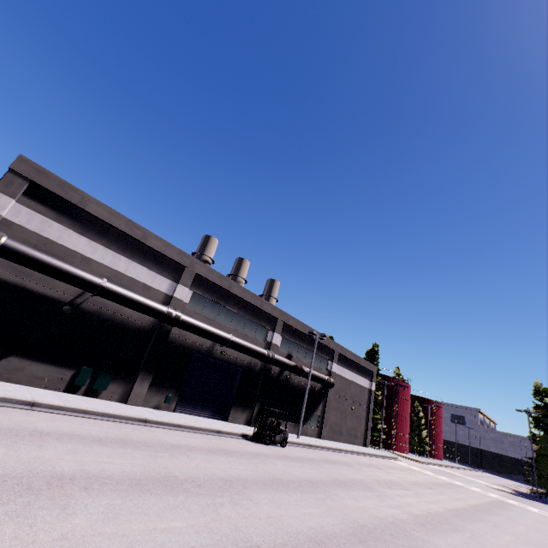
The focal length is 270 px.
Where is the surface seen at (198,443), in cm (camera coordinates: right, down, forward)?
(-371, 833, 1343)

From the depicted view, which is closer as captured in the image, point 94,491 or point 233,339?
point 94,491

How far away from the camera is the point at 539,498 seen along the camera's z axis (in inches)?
1332

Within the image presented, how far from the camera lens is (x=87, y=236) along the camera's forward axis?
55.7 ft

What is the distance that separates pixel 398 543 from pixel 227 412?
16958mm

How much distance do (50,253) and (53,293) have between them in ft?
7.38

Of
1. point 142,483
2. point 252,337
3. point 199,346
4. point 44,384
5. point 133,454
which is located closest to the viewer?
point 142,483

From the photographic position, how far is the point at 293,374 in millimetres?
28625

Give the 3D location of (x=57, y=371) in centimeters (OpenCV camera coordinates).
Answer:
(-1199, 539, 1520)

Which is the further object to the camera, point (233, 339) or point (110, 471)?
point (233, 339)

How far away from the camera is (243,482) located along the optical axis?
961cm

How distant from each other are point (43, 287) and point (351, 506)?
18296 millimetres

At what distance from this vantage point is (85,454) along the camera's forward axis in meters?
8.15

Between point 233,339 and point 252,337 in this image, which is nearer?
point 233,339

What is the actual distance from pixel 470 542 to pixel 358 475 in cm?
761

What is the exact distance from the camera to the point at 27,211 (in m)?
15.1

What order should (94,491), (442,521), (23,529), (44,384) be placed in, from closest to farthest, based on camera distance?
1. (23,529)
2. (94,491)
3. (442,521)
4. (44,384)

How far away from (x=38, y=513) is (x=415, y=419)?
236ft

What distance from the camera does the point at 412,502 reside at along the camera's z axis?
13.9 meters

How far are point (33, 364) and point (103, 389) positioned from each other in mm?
3784

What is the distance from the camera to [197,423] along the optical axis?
17.7m

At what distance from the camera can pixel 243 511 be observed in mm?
7277

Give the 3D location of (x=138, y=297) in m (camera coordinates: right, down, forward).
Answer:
(-8.58, 1.49, 17.31)
